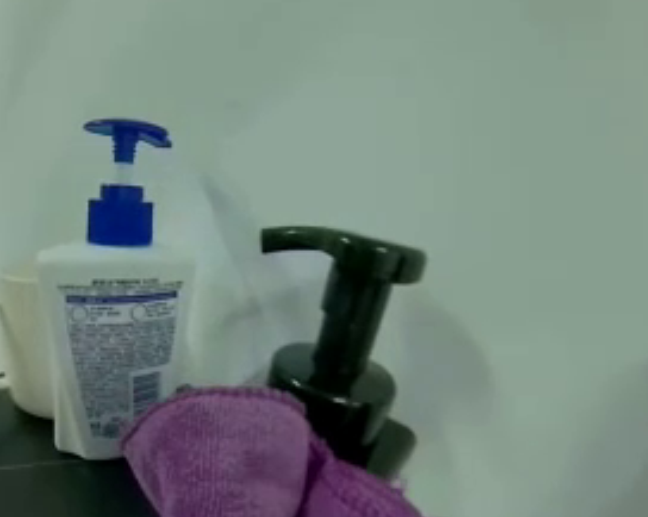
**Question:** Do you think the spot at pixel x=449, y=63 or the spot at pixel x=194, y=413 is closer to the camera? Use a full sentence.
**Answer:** Of the two, the spot at pixel x=449, y=63 and the spot at pixel x=194, y=413, the one nearest the camera is the spot at pixel x=194, y=413.

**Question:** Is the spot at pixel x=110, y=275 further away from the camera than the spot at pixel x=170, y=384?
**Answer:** No

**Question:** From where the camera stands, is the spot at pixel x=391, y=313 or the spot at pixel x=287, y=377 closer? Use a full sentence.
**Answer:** Measured from the camera, the closer of the spot at pixel x=391, y=313 and the spot at pixel x=287, y=377 is the spot at pixel x=287, y=377.

